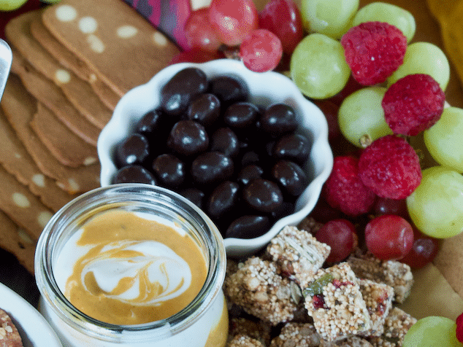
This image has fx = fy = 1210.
(1) More than 80cm between the camera and the bowl of dark chocolate candy at (x=223, y=147)?
(1) Yes (2) No
Solution: 2
(2) what's the gap in depth from the spot at (x=199, y=74) to the spot at (x=461, y=72)
(1) 9.8cm (2) 4.3cm (3) 6.5cm (4) 14.8cm
Solution: 1
(3) Work out whether the spot at (x=179, y=119) or the glass jar of pumpkin dip at (x=133, y=289) is the more distant one.
(1) the spot at (x=179, y=119) (2) the glass jar of pumpkin dip at (x=133, y=289)
Solution: 1
(4) Depth of the spot at (x=75, y=248) from the viewer?
(1) 80.9cm (2) 43.6cm
Solution: 2
(5) What's the length of the vector from the glass jar of pumpkin dip at (x=133, y=289) to the bowl of dark chocolate candy at (x=223, y=147)?
(1) 8.7cm (2) 15.8cm (3) 4.8cm
Solution: 1
